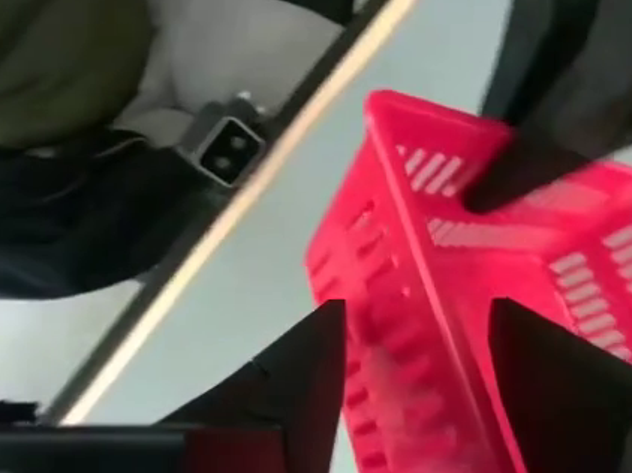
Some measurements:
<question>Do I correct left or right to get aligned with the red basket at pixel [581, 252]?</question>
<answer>right</answer>
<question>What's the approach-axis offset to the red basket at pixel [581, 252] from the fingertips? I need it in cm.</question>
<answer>8</answer>
